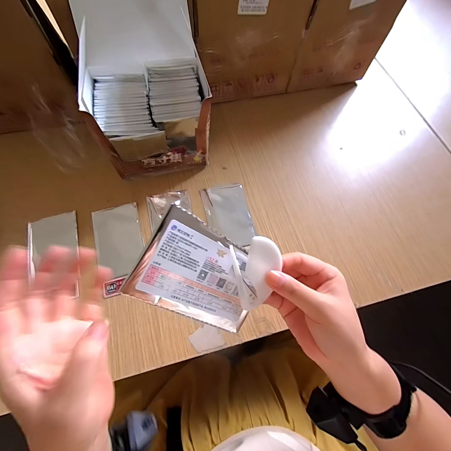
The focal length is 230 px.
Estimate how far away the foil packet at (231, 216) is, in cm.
40.5
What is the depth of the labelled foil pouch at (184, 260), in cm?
19.3
